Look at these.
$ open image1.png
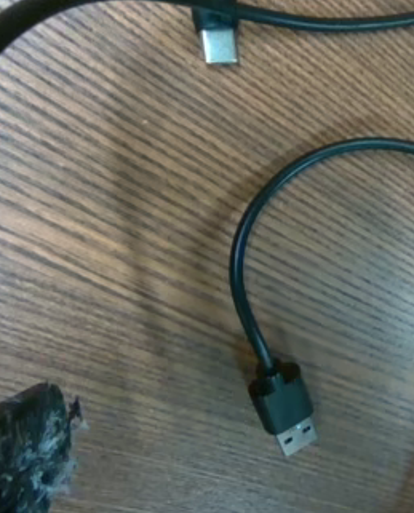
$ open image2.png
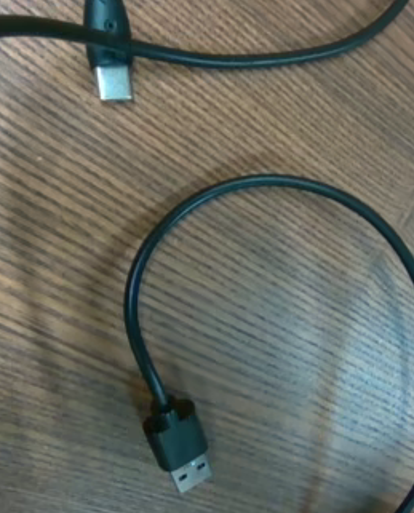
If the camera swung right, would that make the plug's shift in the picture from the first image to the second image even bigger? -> yes
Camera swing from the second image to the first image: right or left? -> left
